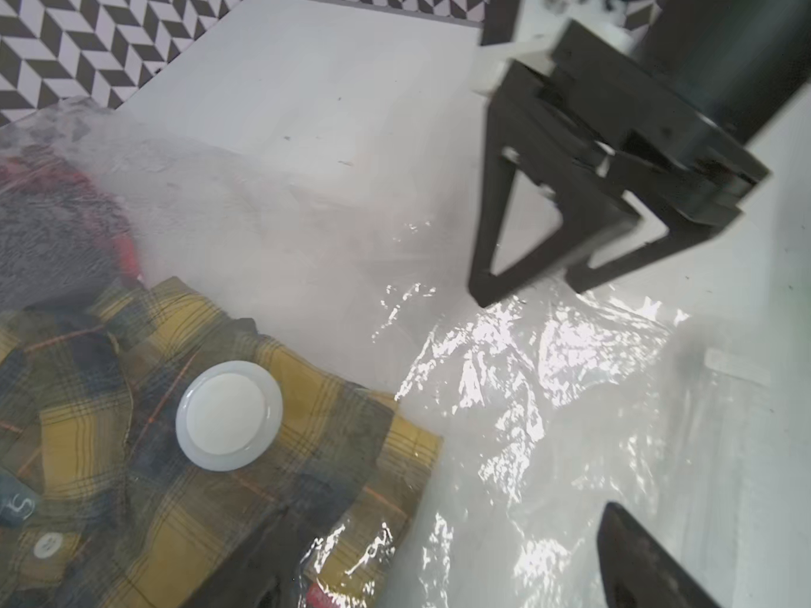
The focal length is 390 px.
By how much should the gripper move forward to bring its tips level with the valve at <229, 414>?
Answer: 106 millimeters
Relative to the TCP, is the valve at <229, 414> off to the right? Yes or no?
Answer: No
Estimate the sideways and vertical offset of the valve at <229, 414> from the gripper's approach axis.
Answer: Left: 105 millimeters, then down: 80 millimeters
